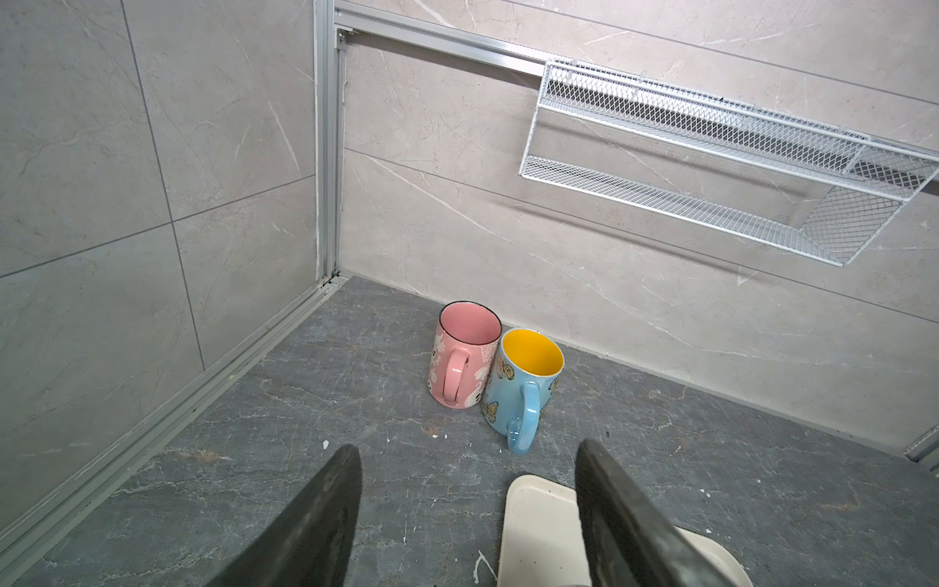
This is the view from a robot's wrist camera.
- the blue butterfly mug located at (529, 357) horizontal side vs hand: Right
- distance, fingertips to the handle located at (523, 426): 29 centimeters
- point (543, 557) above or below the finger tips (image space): Below
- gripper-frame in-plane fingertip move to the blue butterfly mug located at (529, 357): Right 9 centimeters, down 21 centimeters
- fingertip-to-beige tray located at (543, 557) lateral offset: Right 8 centimeters
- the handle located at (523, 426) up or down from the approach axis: Down
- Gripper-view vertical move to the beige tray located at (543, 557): Down
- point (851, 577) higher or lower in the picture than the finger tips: Lower
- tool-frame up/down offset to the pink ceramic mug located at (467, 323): Down 18 centimeters
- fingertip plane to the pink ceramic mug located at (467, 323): 34 centimeters
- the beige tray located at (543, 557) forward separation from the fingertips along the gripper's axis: 12 centimeters
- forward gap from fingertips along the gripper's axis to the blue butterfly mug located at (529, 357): 30 centimeters
